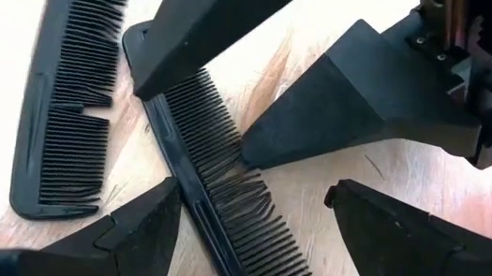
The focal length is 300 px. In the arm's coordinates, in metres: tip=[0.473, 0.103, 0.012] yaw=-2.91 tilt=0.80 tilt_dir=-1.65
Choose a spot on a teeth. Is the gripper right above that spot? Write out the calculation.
Teeth: pixel (235, 178)
Where the gripper would land: (246, 193)
Offset right in the picture: about -0.005 m
Offset up in the picture: about 0.006 m
Picture right, in the arm's axes = (cos(yaw), sin(yaw)) = (cos(-2.91), sin(-2.91)) = (-0.973, -0.230)
Picture up, in the arm's axes = (-sin(yaw), cos(yaw)) = (0.230, -0.973)
Move = offset right * picture right + offset up * picture up = -0.005 * (-0.973, -0.230) + 0.006 * (0.230, -0.973) = (0.006, -0.005) m
Goal = tip + move = (0.473, 0.103) + (0.006, -0.005) = (0.479, 0.098) m
Distance to move = sqrt(0.006^2 + (-0.005)^2) = 0.008 m
Lined up (within 0.02 m)? 0.008 < 0.02, so yes
